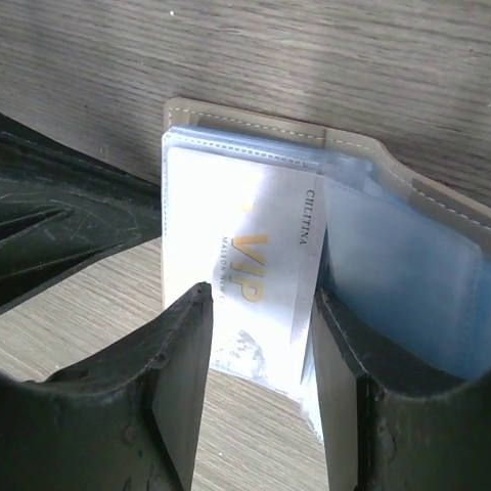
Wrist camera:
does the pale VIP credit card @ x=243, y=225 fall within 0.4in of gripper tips No.
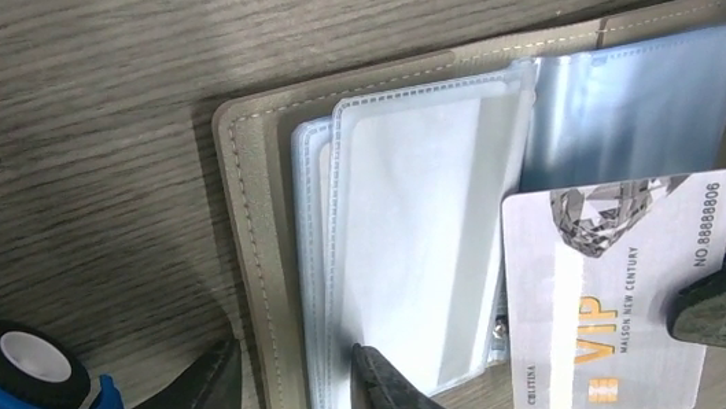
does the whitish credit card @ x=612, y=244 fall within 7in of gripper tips Yes.
